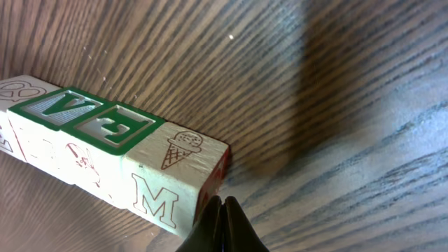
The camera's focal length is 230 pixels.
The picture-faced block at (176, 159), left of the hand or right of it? left
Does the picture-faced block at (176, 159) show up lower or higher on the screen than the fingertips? higher
